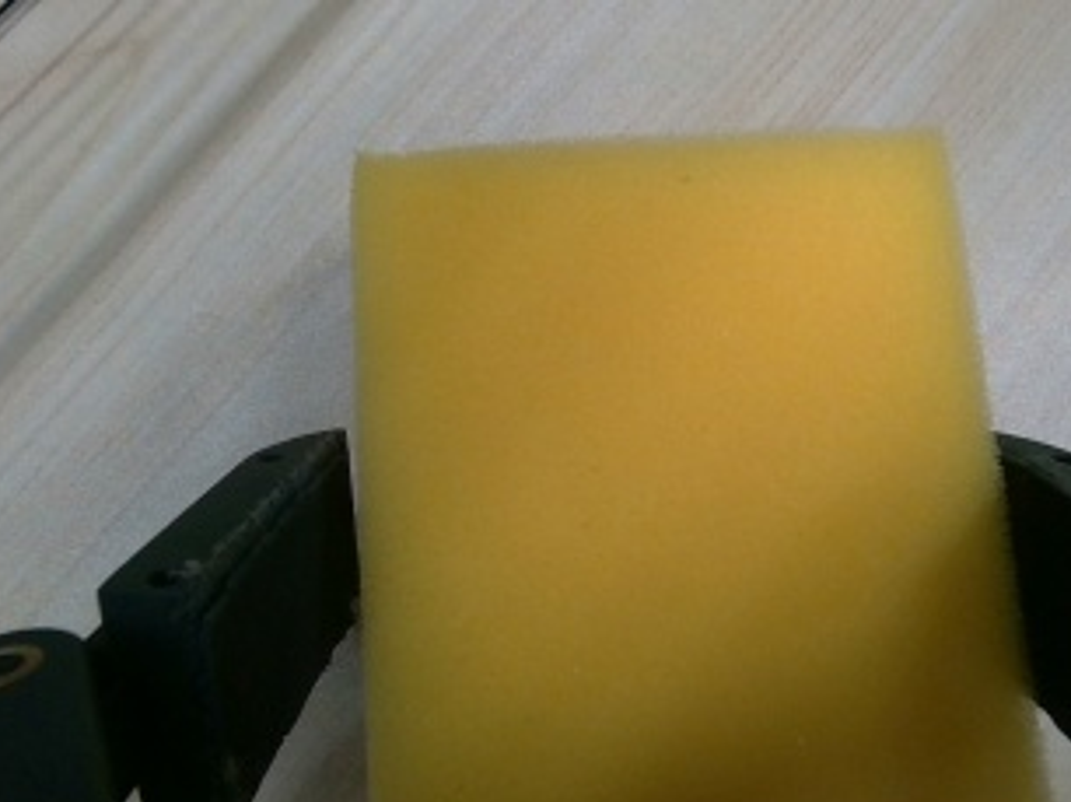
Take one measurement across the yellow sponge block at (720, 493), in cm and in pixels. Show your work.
Actual span: about 6.4 cm
Opposite edges: (358, 507), (998, 484)
Apparent span = sqrt((998 - 358)^2 + (507 - 484)^2) = 640 px
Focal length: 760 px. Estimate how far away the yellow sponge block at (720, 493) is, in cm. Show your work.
Depth = focal length * actual span / apparent span = 760 * 6.4 / 640 = 7.6 cm
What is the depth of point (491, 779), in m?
0.067
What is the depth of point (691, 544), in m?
0.072
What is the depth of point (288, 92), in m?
0.116
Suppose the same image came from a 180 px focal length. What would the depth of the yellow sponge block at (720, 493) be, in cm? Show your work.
Depth = focal length * actual span / apparent span = 180 * 6.4 / 640 = 1.8 cm
